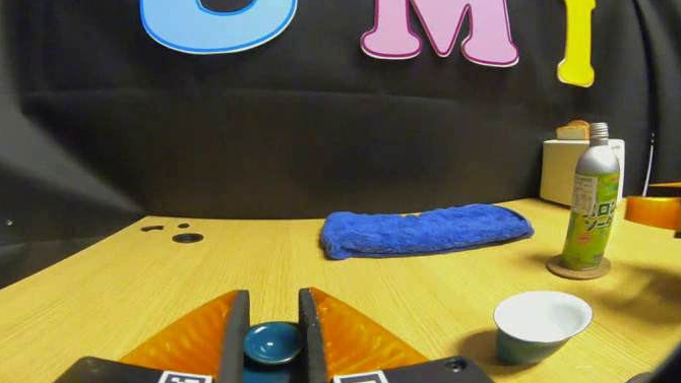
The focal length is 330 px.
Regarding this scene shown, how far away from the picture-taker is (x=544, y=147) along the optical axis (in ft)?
2.279

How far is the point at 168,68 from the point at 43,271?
42.6 centimetres

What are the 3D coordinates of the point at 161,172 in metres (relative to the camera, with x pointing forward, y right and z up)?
(0.543, -0.334, 0.034)

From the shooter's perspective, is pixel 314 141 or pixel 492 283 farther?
pixel 314 141

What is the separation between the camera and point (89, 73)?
1.376 feet

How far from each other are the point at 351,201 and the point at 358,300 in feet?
1.094

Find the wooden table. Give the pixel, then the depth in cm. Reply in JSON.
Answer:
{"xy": [82, 300], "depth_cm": 23.9}

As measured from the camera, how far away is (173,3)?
0.407 m

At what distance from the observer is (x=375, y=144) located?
0.609 m

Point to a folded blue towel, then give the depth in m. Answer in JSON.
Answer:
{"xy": [423, 229], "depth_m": 0.519}

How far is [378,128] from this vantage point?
1.959ft

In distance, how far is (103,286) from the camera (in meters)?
0.278

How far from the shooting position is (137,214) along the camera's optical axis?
22.68 inches

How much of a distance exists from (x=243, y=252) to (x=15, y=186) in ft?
1.590

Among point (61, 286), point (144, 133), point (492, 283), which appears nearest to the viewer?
point (61, 286)

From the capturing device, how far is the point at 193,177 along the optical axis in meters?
0.561

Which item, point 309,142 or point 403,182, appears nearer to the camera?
point 309,142

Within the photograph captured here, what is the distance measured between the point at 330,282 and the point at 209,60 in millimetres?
441

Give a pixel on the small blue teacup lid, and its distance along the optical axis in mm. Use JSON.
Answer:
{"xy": [273, 343], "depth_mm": 109}

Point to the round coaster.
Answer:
[578,268]

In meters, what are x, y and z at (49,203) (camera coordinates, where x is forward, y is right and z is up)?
(0.457, -0.568, -0.055)
